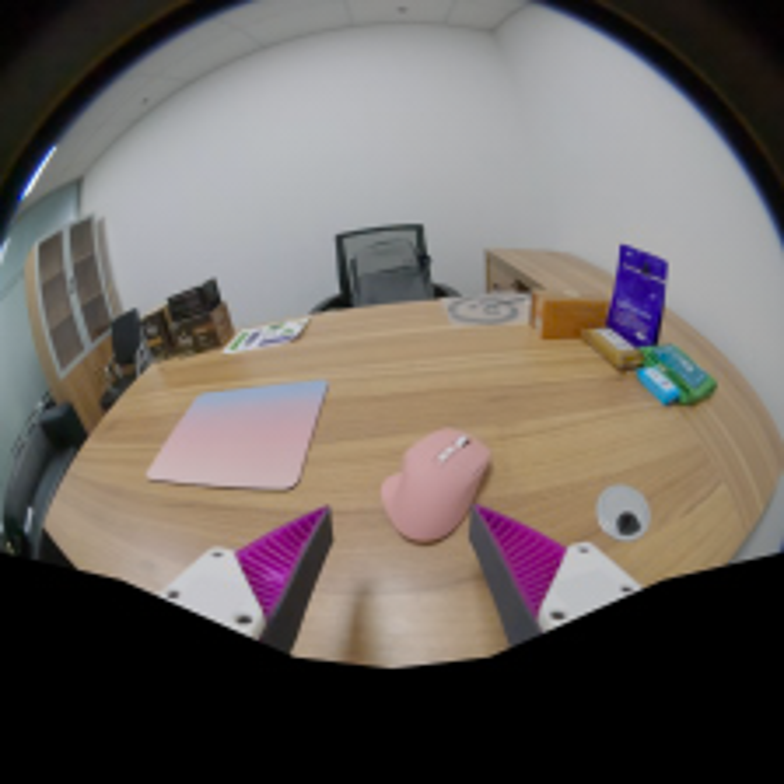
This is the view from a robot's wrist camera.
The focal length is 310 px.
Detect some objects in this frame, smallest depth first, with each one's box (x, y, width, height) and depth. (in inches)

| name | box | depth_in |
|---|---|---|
| white round disc | [595, 483, 56, 56] | 8.7 |
| pink computer mouse | [382, 427, 108, 115] | 9.7 |
| pink blue mouse pad | [147, 382, 179, 108] | 14.6 |
| brown box | [528, 290, 81, 50] | 18.8 |
| brown box | [172, 301, 62, 53] | 25.6 |
| wooden cabinet | [486, 248, 126, 50] | 36.4 |
| black office chair | [312, 224, 146, 88] | 48.5 |

